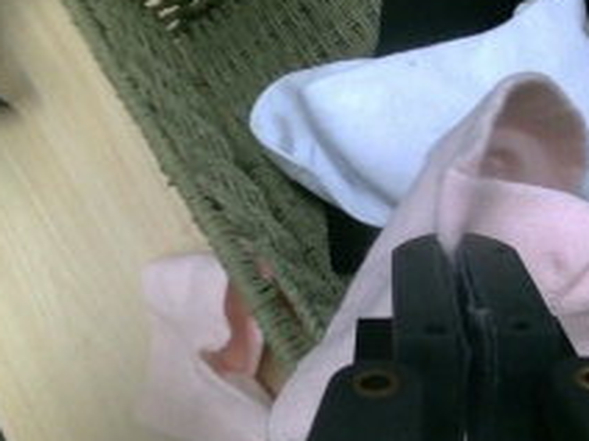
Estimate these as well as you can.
Estimate the distance between the camera and the white sock @ (x=434, y=98). Answer: 0.262 m
i need the depth for the surface at (x=370, y=434) Answer: 0.061 m
Which has the larger depth value, the surface at (x=368, y=431) or the surface at (x=184, y=384)? Answer: the surface at (x=184, y=384)
How far back is the surface at (x=76, y=217) relative to the surface at (x=512, y=309), as seen by the camera? Answer: 0.285 m
Let me check the distance from the surface at (x=512, y=309) to the white sock @ (x=434, y=98). Answer: 0.197 m
Is it the surface at (x=526, y=342) or the surface at (x=181, y=323) that's farther from the camera? Answer: the surface at (x=181, y=323)
how far apart the surface at (x=368, y=431) and the surface at (x=181, y=323) Answer: 0.280 m
